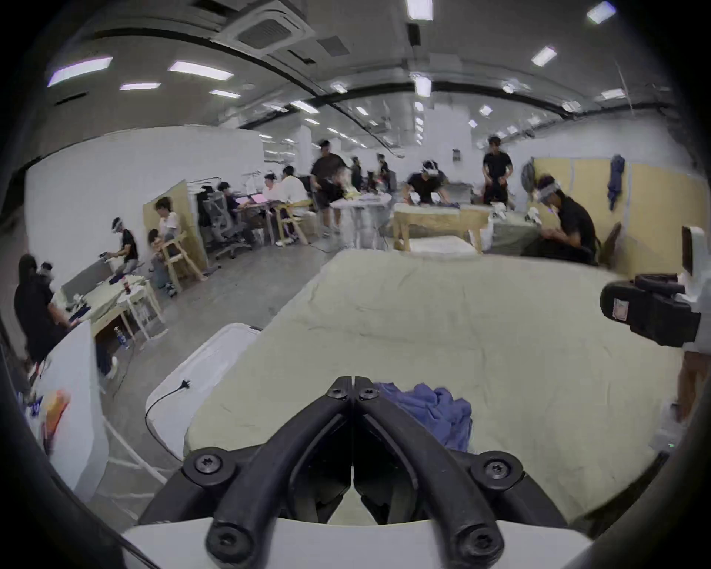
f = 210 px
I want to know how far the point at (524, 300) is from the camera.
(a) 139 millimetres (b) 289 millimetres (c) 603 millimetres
(c)

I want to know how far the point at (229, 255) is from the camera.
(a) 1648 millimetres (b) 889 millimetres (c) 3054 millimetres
(c)

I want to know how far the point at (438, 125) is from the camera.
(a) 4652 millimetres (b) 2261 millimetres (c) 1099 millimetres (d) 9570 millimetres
(a)

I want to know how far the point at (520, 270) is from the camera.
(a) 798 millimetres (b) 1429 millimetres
(a)

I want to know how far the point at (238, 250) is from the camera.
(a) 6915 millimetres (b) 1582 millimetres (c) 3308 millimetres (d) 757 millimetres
(c)

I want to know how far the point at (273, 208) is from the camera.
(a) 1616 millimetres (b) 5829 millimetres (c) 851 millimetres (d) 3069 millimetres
(d)

